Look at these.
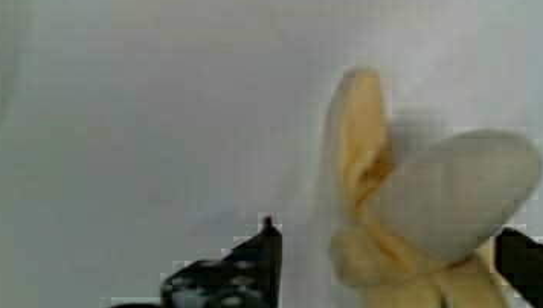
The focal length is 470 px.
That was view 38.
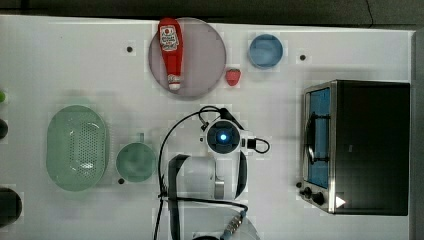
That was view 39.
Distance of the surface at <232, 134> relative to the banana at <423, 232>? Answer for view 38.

3.1 in

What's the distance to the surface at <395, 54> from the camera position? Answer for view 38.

7.0 in

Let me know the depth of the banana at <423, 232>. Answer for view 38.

5.9 in

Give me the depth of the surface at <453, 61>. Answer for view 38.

6.9 in

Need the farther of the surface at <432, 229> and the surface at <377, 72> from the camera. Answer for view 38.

the surface at <377, 72>

